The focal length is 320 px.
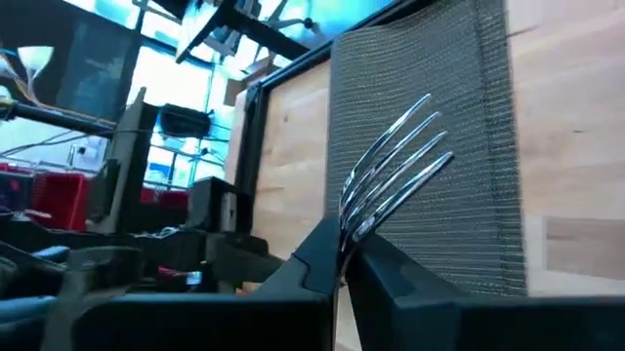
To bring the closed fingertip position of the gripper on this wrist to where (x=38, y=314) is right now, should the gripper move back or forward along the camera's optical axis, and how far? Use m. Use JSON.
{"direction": "forward", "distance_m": 0.070}

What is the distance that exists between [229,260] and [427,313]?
0.626 ft

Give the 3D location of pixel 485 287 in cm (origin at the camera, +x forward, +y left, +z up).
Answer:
(29.4, -16.2, -10.4)

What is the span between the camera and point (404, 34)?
426 millimetres

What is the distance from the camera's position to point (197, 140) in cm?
331.9

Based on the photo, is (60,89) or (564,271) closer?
(564,271)

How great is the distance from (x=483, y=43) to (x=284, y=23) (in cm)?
229.0

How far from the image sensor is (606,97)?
25.3 cm

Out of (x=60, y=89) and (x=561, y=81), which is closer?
(x=561, y=81)

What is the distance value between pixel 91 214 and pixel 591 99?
1.094m

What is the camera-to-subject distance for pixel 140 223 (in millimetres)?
898

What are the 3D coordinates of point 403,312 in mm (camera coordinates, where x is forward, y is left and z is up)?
(53, -15, -23)

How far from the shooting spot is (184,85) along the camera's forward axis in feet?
11.146

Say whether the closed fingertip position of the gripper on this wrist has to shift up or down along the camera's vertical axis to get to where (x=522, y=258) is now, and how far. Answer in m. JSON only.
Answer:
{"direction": "down", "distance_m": 0.054}

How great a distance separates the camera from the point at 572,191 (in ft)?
0.848

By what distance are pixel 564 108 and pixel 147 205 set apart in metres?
0.965

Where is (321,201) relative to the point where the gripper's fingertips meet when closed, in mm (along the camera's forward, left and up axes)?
(400, -4, -21)

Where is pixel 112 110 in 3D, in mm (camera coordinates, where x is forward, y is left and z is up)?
(3021, 1927, 639)

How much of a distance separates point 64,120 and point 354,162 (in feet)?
5.214

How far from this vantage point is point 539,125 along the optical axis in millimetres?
287

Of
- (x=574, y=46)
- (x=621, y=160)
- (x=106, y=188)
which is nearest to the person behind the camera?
(x=621, y=160)

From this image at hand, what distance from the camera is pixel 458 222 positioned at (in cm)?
32.5

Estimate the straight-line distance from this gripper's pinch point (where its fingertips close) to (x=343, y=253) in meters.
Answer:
0.019

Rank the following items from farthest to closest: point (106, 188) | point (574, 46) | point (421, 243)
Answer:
point (106, 188) → point (421, 243) → point (574, 46)

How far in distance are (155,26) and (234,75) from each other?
4.522 feet

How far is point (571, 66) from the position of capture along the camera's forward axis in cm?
27.6

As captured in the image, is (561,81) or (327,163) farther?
(327,163)
